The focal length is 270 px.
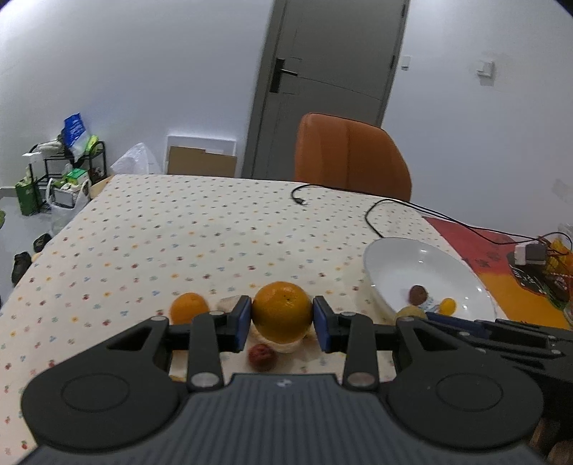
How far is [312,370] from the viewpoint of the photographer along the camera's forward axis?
0.220 m

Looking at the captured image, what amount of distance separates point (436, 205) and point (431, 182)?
132mm

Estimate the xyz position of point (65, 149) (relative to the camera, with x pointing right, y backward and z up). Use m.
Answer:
(-1.464, -1.258, 0.598)

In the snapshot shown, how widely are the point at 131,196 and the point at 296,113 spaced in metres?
1.448

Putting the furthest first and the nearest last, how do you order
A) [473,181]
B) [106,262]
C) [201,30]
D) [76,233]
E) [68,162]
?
[68,162] → [201,30] → [473,181] → [76,233] → [106,262]

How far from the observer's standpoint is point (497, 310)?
0.327 meters

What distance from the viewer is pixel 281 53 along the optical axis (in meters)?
1.370

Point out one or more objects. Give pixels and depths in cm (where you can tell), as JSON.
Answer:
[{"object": "orange chair", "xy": [353, 157], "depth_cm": 78.6}, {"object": "dark red fruit", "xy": [261, 356], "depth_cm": 20.5}, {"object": "bowl", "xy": [394, 257], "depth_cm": 37.0}, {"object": "black cable", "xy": [366, 216]}, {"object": "dotted cloth", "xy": [178, 232], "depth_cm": 36.0}, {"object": "red mat", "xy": [465, 240], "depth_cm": 55.5}]

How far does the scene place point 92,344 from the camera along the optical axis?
0.606 feet

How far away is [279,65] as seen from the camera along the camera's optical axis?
55.78 inches

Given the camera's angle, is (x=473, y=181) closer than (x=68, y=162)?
Yes

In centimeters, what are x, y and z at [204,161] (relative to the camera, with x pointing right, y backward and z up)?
(-51.9, -162.8, 50.6)

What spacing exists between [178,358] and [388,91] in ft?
6.448

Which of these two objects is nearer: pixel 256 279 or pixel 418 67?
pixel 256 279

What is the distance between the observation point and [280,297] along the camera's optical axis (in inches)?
5.55

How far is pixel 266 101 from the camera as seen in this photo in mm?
1534

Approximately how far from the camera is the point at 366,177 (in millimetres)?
813

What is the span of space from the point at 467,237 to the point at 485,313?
0.367m
